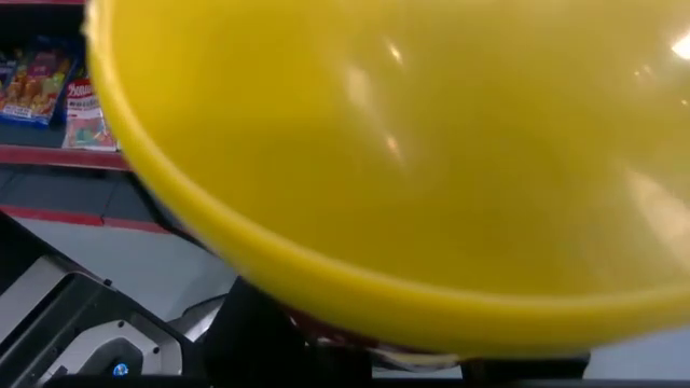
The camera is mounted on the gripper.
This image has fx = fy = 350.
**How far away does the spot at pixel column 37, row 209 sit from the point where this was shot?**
That's 119.4 centimetres.

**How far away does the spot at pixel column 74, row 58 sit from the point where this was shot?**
That's 81.5 centimetres.

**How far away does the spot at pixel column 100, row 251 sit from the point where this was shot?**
That's 117.2 centimetres.

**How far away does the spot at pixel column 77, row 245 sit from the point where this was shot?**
That's 118.9 centimetres.

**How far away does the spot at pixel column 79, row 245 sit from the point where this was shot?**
That's 118.8 centimetres.

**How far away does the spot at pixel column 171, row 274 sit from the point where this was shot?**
That's 111.9 centimetres.

